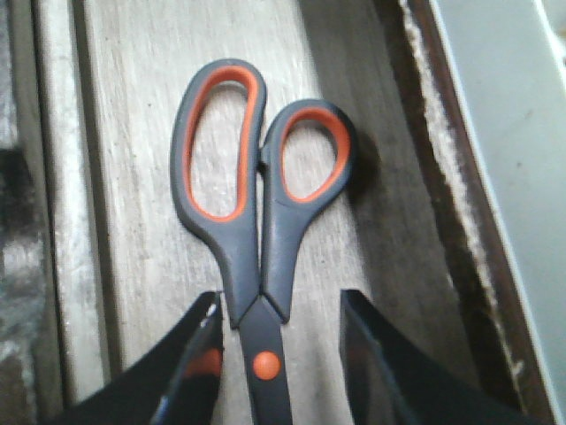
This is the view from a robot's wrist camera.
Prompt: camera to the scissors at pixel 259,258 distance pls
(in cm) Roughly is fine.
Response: The camera is 16cm from the scissors at pixel 259,258.

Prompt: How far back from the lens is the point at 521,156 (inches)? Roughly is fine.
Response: 4in, roughly.

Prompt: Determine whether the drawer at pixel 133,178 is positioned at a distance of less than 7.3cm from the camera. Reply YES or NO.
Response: NO

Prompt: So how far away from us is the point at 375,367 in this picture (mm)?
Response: Close to 86mm.

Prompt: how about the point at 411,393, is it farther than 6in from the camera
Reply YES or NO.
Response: NO

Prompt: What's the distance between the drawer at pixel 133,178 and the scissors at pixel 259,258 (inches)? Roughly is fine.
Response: Approximately 2in.

